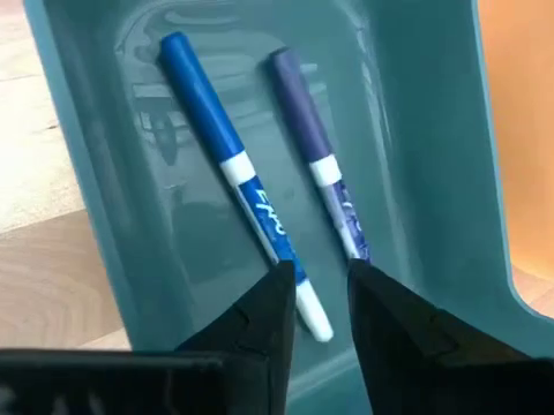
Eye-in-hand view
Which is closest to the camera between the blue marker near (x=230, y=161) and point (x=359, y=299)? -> Point (x=359, y=299).
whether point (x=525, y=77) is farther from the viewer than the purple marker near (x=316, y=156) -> Yep.
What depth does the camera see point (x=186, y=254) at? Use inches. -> Roughly 5.4 inches.
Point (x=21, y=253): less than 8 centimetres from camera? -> Nope.
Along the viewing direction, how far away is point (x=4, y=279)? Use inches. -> Roughly 4.6 inches.
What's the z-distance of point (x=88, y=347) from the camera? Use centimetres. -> Roughly 12.8 centimetres.
